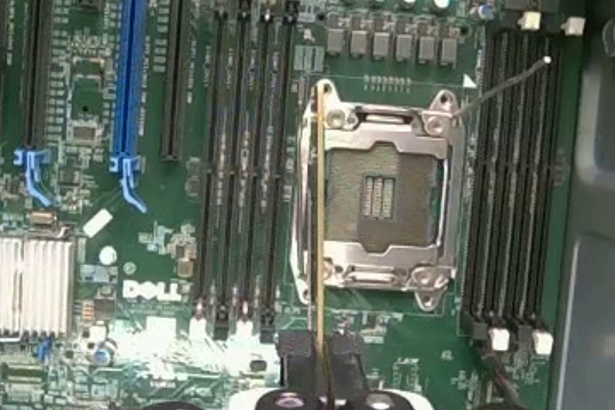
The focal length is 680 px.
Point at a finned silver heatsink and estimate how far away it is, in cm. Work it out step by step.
Position in the image: (19, 275)
Edges: (20, 238), (20, 333)
Apparent span = 333 - 238 = 95 px
Physical span ≈ 4.3 cm
Depth = focal length × physical span / apparent span = 680 × 4.3 / 95 = 30.8 cm
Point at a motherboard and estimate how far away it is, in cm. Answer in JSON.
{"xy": [183, 2], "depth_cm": 29.9}
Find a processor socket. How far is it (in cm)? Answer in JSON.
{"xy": [392, 156], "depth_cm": 30.8}
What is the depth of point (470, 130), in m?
0.312
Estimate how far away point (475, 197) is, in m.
0.310
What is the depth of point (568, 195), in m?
0.317
